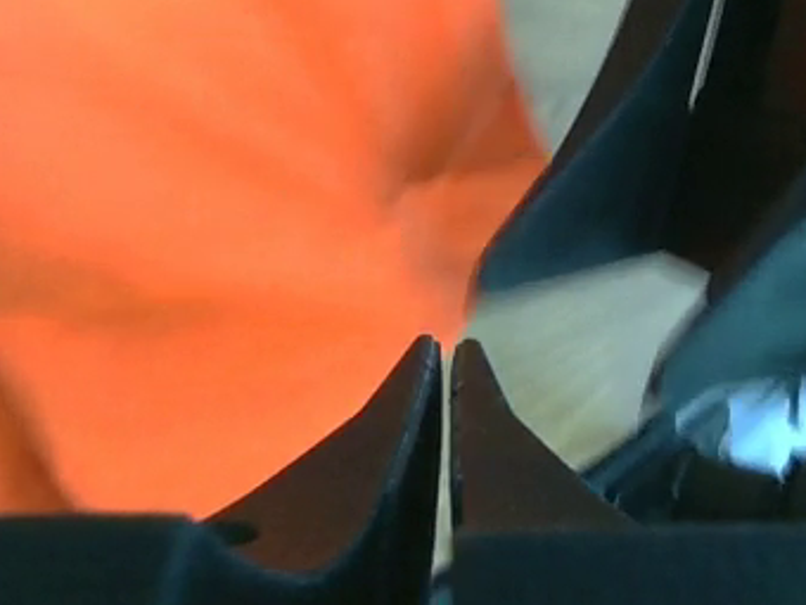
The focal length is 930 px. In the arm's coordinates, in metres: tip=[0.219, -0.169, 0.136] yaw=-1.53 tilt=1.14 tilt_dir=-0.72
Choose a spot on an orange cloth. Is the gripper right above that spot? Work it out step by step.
Orange cloth: at (110, 316)
Where the gripper would land: (50, 280)
Offset right in the image ≈ 0.018 m
Offset up in the image ≈ -0.013 m
Image right, in the arm's axes = (cos(yaw), sin(yaw)) = (cos(-1.53), sin(-1.53)) = (0.041, -0.999)
Image up, in the arm's axes = (-sin(yaw), cos(yaw)) = (0.999, 0.041)
Move = offset right × image right + offset up × image up = 0.018 × (0.041, -0.999) + (-0.013) × (0.999, 0.041) = (-0.012, -0.019) m
New position = tip + move = (0.219, -0.169) + (-0.012, -0.019) = (0.207, -0.188) m
Length of the move = √((-0.012)² + (-0.019)²) = 0.022 m
Lined up (within 0.02 m)? 0.022 ≥ 0.02, so no
